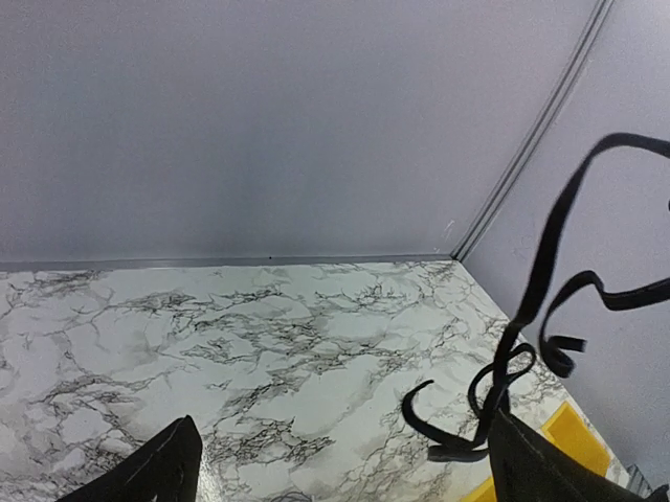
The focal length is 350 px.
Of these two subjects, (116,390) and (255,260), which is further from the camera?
(255,260)

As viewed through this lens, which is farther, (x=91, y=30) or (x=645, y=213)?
(x=645, y=213)

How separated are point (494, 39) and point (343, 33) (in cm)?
30.8

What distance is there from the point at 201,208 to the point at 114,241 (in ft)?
0.485

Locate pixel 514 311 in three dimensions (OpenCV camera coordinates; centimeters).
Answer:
(42.9, 13.2, 80.1)

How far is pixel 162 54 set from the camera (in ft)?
1.104

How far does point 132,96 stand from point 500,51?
622mm

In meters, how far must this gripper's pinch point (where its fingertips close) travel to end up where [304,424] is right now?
0.343

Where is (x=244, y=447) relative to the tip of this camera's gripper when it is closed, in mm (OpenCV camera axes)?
(-109, 157, 252)

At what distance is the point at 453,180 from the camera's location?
0.732 meters

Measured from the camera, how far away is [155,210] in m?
0.469

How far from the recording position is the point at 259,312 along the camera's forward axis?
0.514 m

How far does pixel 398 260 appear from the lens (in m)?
0.785

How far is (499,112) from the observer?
2.146 feet

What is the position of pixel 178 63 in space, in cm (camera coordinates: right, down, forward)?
(-19.7, -23.6, 35.3)

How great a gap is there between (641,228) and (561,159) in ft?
0.824

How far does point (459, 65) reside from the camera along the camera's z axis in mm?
532

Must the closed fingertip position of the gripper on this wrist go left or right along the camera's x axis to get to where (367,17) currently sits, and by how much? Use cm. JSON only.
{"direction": "right", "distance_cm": 3.6}

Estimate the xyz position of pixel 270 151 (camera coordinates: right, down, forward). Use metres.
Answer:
(-0.104, -0.157, 0.497)

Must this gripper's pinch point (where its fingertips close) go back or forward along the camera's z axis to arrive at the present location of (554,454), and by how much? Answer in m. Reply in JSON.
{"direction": "back", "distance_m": 0.029}

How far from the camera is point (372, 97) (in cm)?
51.1

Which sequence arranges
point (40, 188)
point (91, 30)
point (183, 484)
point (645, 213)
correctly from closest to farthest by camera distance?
point (183, 484) < point (91, 30) < point (40, 188) < point (645, 213)

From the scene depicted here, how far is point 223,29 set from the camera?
1.149 ft

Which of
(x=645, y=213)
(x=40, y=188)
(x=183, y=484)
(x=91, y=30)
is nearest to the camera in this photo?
(x=183, y=484)

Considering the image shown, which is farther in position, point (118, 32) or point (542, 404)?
point (542, 404)

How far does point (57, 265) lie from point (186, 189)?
23.5 centimetres

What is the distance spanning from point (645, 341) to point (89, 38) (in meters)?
1.048
